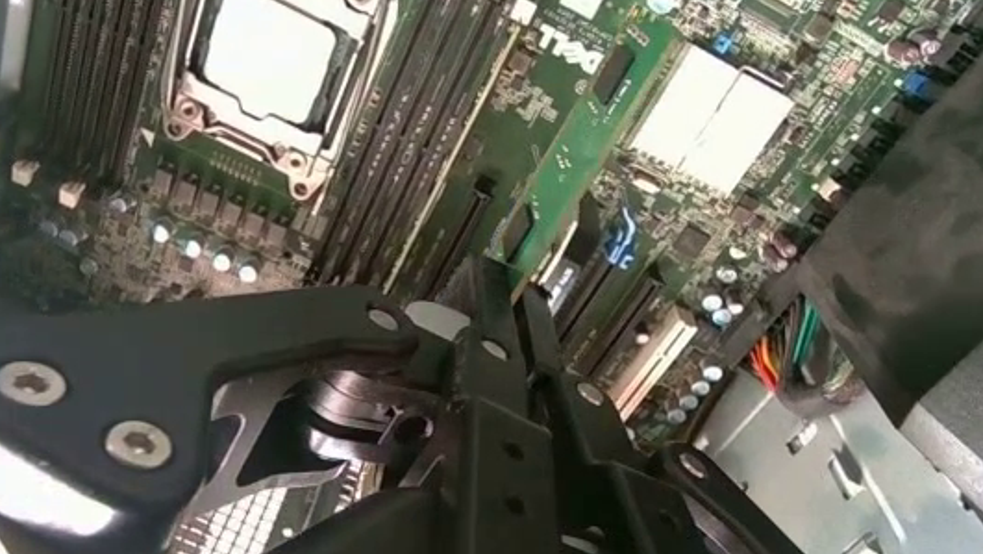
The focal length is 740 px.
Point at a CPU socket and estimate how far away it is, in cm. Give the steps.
Position in the image: (284, 26)
Edge pixels: (176, 26), (370, 83)
Size in pixels = sqrt((370 - 176)^2 + (83 - 26)^2) = 202 px
Physical size: about 7.6 cm
Depth = focal length * physical size / size in pixels = 740 * 7.6 / 202 = 27.8 cm
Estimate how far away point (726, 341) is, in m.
0.314
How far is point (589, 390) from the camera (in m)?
0.134
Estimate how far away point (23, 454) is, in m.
0.067
